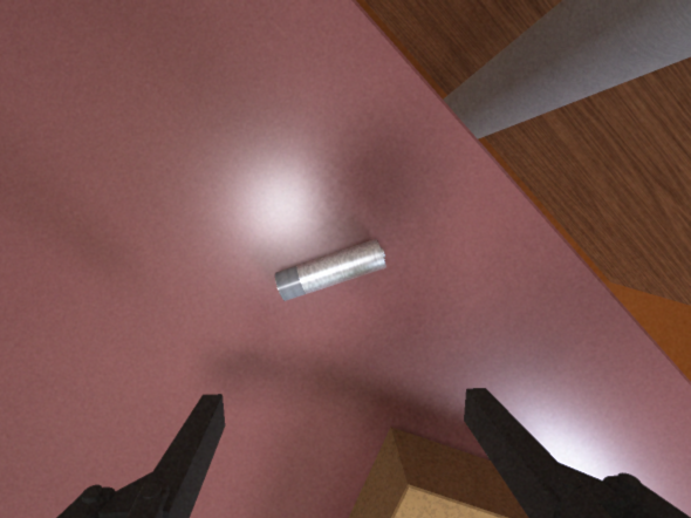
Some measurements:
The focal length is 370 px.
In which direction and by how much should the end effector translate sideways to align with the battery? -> 0.4 cm to the left
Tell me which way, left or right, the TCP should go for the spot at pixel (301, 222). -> left
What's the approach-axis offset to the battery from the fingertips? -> approx. 3.2 cm
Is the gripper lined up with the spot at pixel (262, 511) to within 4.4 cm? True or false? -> false
